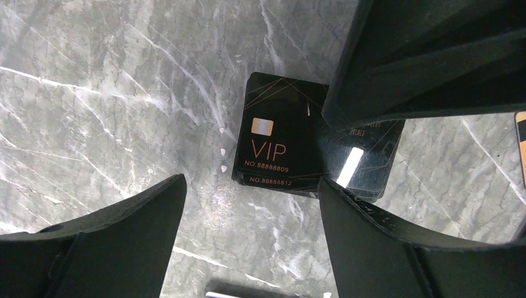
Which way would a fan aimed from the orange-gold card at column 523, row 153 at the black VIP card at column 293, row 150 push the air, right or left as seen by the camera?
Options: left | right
left
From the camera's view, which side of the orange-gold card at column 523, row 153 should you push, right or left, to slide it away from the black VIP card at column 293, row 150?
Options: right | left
left
